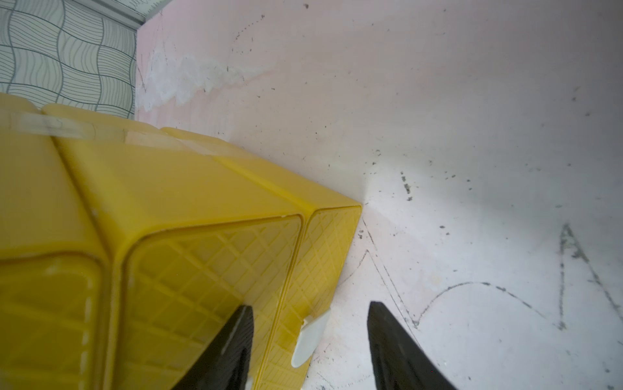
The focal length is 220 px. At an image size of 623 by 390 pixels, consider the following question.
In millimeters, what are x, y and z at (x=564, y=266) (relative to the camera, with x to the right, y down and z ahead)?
(131, 36, 111)

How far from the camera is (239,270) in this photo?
8.5 centimetres

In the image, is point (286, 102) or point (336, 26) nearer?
point (336, 26)

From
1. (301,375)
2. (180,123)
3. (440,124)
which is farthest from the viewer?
(180,123)

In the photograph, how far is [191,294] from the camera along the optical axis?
72mm

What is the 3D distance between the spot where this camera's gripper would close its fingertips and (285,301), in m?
0.03

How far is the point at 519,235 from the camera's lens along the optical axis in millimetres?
121

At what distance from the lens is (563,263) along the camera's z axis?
4.37 inches

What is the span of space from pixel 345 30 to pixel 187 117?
0.892 feet

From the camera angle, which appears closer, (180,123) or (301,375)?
(301,375)

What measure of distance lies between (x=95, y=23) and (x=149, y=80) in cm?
17.7

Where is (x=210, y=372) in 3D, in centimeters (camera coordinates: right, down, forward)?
(-2.7, 4.7, 6.1)

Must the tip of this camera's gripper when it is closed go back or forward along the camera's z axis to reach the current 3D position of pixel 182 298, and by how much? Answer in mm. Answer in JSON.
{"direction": "back", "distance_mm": 26}

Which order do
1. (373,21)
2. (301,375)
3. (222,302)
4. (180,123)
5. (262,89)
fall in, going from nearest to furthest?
(222,302) → (373,21) → (301,375) → (262,89) → (180,123)

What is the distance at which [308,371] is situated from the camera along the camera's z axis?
0.20 m

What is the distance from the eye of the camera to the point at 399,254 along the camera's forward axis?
15.7 cm

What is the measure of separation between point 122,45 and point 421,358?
71.8 cm

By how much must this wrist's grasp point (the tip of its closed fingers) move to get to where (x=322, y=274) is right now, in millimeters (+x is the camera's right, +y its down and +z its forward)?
(9, 2, 55)

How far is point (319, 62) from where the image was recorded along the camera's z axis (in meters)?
0.20

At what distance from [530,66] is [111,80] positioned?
68.8 cm

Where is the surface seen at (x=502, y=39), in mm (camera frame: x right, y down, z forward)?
(111, -81, 125)

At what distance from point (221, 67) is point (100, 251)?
0.29m

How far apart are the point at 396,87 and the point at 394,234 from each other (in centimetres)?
10.0

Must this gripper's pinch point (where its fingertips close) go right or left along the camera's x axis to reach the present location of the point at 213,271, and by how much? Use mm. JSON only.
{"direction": "left", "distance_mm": 33}

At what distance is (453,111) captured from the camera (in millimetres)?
138

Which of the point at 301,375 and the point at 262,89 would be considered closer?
the point at 301,375

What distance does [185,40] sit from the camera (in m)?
0.34
